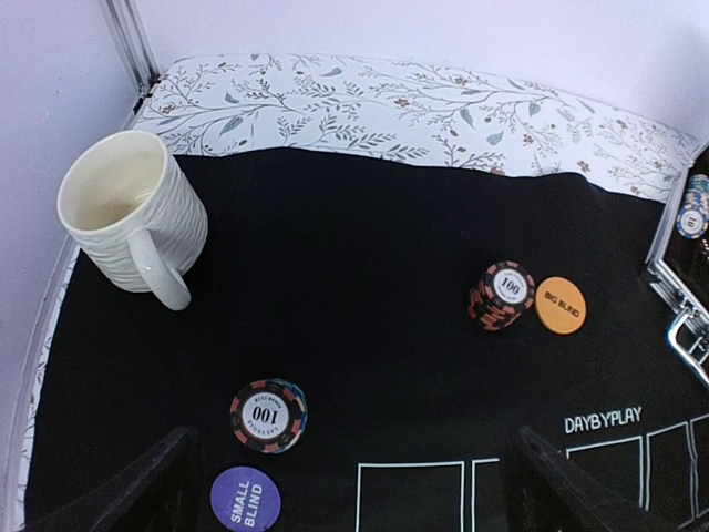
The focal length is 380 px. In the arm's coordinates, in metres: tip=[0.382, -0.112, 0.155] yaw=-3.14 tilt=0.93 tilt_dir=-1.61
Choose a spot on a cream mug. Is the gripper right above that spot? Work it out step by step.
Cream mug: pixel (144, 215)
Where the gripper would land: (340, 448)
Gap right in the image ≈ -0.126 m
Gap up in the image ≈ 0.125 m
Image right, in the arm's axes = (cos(yaw), sin(yaw)) = (cos(-3.14), sin(-3.14)) = (-1.000, -0.002)
Image up, in the arm's axes = (-sin(yaw), cos(yaw)) = (0.002, -1.000)
Move = gap right · image right + gap up · image up = -0.126 · (-1.000, -0.002) + 0.125 · (0.002, -1.000) = (0.126, -0.125) m
Target = tip + move = (0.382, -0.112) + (0.126, -0.125) = (0.508, -0.237) m
Distance to move = √(0.126² + (-0.125)²) = 0.177 m
Lined up (within 0.02 m)? 0.177 ≥ 0.02, so no
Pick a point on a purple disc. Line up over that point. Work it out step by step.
Purple disc: pixel (245, 498)
Where the gripper would land: (340, 448)
Gap right in the image ≈ -0.062 m
Gap up in the image ≈ -0.037 m
Image right, in the arm's axes = (cos(yaw), sin(yaw)) = (cos(-3.14), sin(-3.14)) = (-1.000, -0.002)
Image up, in the arm's axes = (-sin(yaw), cos(yaw)) = (0.002, -1.000)
Move = gap right · image right + gap up · image up = -0.062 · (-1.000, -0.002) + (-0.037) · (0.002, -1.000) = (0.062, 0.037) m
Target = tip + move = (0.382, -0.112) + (0.062, 0.037) = (0.444, -0.075) m
Distance to move = √(0.062² + 0.037²) = 0.072 m
Already lined up (within 0.02 m)? 0.072 ≥ 0.02, so no
